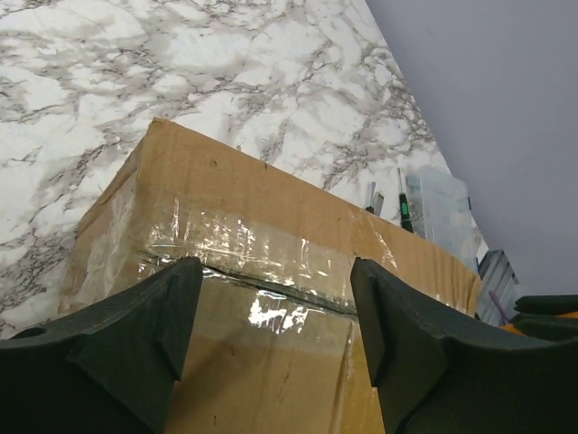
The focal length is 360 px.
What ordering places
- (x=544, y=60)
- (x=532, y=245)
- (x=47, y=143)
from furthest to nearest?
(x=532, y=245)
(x=544, y=60)
(x=47, y=143)

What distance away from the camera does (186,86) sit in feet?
1.386

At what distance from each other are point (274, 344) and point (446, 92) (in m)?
0.706

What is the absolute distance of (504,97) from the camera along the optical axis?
656 millimetres

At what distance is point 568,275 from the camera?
2.395 feet

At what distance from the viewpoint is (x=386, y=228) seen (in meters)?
0.250

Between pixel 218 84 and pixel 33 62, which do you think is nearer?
pixel 33 62

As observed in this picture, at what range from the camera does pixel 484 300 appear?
28.04 inches

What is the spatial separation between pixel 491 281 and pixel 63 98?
809mm

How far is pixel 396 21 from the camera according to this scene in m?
0.717

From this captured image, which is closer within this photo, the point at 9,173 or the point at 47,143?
the point at 9,173

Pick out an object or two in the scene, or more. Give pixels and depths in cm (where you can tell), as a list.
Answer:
- box (271,226): 18.7 cm
- clear plastic case (438,203)

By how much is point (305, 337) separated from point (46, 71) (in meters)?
0.345

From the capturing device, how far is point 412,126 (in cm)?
70.5

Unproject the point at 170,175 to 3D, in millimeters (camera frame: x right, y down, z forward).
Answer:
(-54, -19, 162)

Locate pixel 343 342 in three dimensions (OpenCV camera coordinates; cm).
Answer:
(3.0, 6.9, 19.6)

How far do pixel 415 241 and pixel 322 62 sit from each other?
0.418 m

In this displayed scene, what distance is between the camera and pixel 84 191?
33.0cm
